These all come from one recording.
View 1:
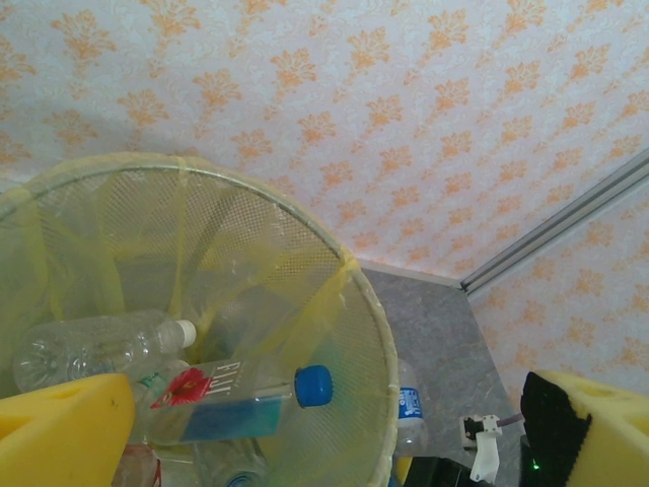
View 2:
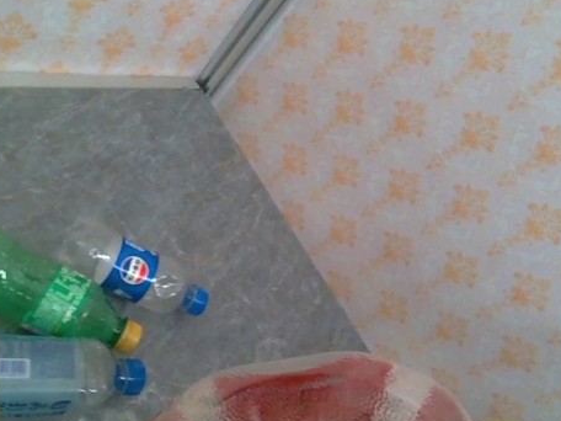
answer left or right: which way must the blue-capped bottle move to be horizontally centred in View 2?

right

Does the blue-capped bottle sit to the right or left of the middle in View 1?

left

